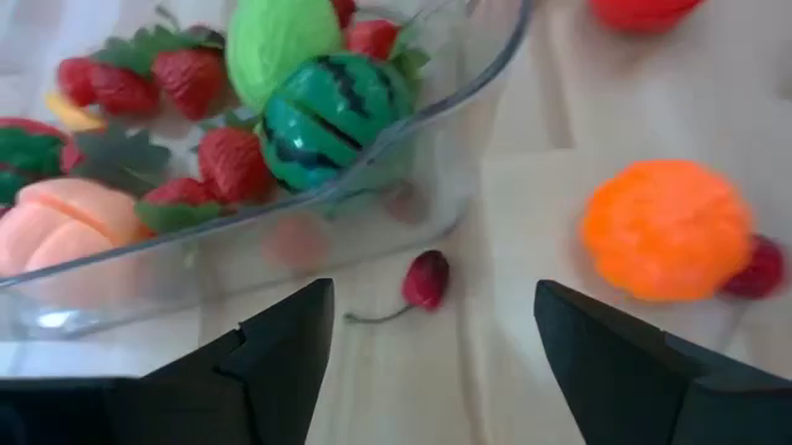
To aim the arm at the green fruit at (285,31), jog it 2 inches left and 3 inches up.
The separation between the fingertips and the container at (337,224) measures 4 inches.
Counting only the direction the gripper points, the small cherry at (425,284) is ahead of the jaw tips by 2 inches.
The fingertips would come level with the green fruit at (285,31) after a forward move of 4 inches.
